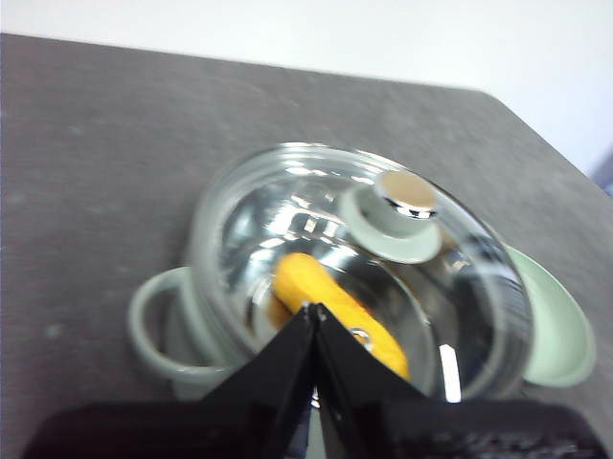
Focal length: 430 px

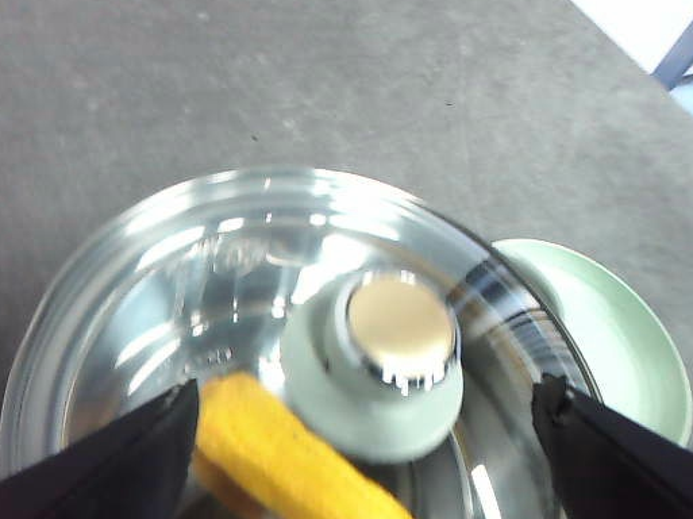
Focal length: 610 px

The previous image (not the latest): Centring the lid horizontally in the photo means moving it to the left.
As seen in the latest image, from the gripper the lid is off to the left.
